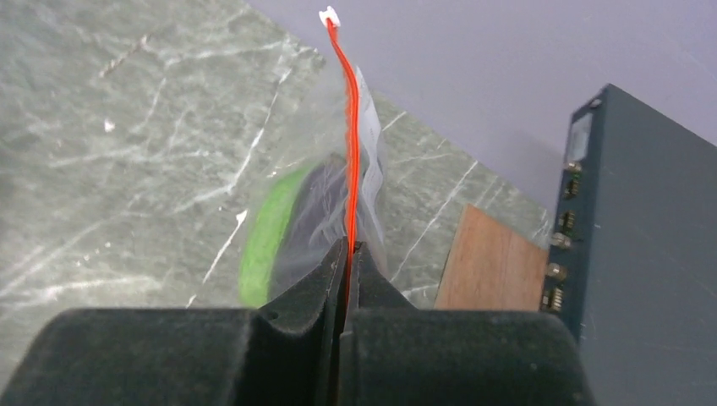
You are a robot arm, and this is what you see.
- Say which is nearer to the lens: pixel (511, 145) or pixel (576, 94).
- pixel (576, 94)
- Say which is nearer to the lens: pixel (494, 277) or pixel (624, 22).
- pixel (624, 22)
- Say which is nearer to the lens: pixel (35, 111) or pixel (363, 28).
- pixel (35, 111)
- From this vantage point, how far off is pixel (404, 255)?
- 511 millimeters
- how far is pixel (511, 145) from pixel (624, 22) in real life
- 226 millimeters
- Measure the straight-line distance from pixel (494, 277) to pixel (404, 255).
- 153 millimeters
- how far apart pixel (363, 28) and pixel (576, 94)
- 293 millimeters
